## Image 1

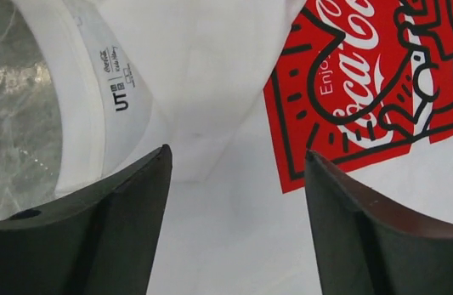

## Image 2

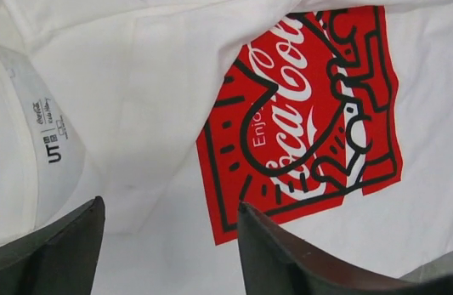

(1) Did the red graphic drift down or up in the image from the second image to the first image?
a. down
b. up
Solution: b
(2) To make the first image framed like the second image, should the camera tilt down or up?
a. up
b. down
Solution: a
